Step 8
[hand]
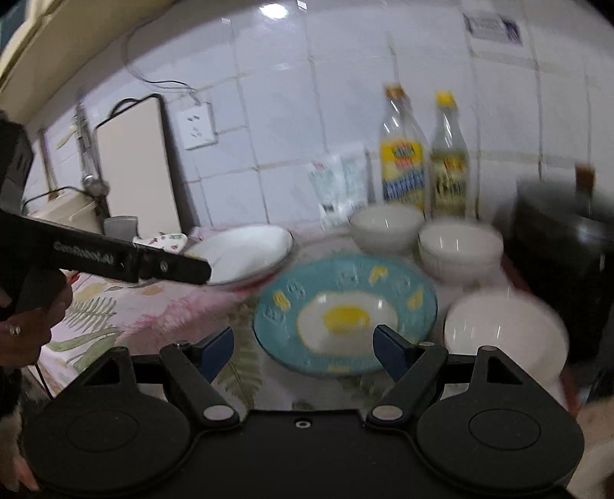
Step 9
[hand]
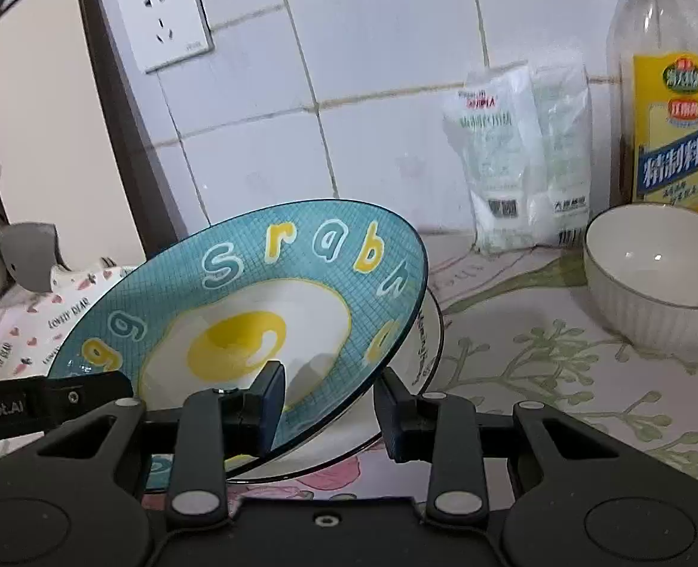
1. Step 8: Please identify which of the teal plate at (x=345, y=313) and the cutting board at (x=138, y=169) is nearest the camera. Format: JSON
{"estimate": "teal plate"}
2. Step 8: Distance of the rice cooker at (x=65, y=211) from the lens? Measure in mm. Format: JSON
{"estimate_mm": 556}
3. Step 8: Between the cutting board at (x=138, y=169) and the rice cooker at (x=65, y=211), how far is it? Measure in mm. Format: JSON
{"estimate_mm": 244}
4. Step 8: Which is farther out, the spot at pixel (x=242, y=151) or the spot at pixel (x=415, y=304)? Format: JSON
{"estimate": "spot at pixel (x=242, y=151)"}
